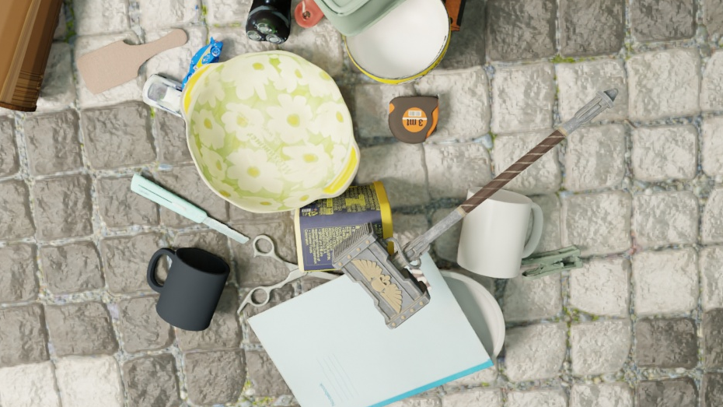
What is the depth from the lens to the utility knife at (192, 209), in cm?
89.8
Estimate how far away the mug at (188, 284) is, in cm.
88.9
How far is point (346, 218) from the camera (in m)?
0.793
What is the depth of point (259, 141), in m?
0.806
